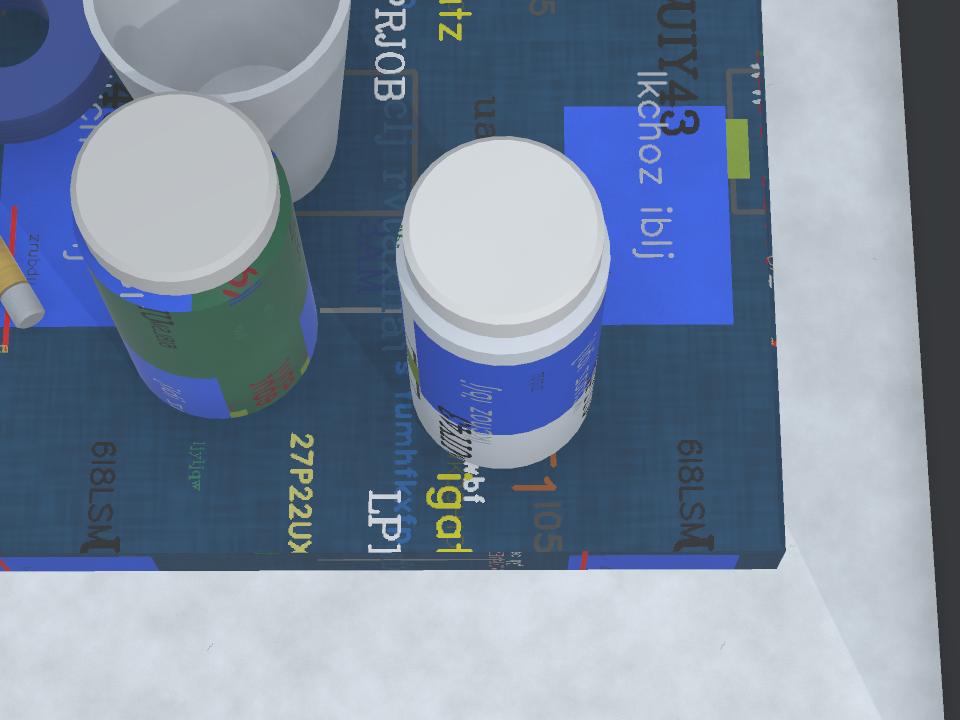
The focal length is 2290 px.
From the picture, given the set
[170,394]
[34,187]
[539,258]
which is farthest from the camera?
[34,187]

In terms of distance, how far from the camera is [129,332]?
68.9 centimetres

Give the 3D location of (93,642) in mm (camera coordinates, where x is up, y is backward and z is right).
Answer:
(-204, -1653, -279)

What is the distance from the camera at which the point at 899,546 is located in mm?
1671

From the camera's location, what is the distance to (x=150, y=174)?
25.29 inches

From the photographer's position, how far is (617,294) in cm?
76.9

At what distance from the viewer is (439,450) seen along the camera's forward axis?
753 millimetres

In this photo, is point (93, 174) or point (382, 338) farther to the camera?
point (382, 338)

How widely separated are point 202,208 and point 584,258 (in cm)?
10.9

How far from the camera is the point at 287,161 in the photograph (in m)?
0.736

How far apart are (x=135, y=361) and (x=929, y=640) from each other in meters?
1.037

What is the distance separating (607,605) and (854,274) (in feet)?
1.049

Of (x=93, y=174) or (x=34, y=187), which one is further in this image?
(x=34, y=187)

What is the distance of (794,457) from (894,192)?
228mm

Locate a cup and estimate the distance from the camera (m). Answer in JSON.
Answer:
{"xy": [240, 62], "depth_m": 0.790}

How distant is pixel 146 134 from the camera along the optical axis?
2.120ft

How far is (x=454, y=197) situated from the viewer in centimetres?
62.6

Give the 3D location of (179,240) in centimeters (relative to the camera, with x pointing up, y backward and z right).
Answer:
(3.3, -63.6, -8.4)
